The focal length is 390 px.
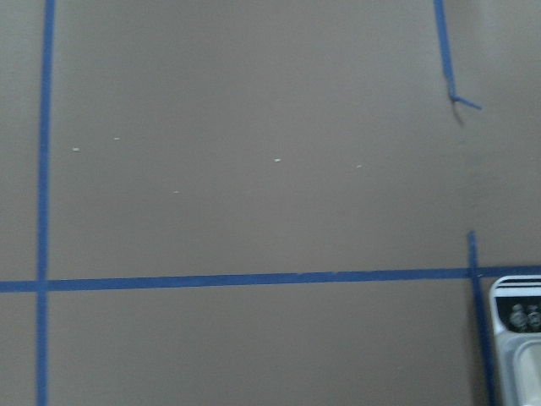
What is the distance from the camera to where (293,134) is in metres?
0.391

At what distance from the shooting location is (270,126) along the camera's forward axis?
1.283ft

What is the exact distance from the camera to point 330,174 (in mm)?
386

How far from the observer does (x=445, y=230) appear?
38.2cm

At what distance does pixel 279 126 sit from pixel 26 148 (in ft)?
0.810

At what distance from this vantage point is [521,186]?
1.283ft

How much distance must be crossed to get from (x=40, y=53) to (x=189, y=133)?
173 mm

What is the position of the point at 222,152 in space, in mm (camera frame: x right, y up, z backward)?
(-47, 51, -386)

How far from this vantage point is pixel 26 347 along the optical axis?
35.4 centimetres

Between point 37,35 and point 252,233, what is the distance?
297mm

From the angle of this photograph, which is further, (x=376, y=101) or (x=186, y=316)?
(x=376, y=101)

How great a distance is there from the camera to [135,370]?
1.163 feet

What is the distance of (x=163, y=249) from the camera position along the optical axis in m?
0.371

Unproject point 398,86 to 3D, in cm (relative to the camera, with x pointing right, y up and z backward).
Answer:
(13.1, 12.1, -40.2)

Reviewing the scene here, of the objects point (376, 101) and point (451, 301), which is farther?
point (376, 101)

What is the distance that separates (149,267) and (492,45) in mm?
418

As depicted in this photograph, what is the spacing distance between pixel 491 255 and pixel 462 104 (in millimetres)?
155

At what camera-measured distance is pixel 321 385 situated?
14.10 inches

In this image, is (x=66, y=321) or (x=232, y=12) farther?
(x=232, y=12)

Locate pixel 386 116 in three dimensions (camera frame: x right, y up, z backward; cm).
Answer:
(11.7, 8.9, -39.7)

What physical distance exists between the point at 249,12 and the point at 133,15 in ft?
0.391
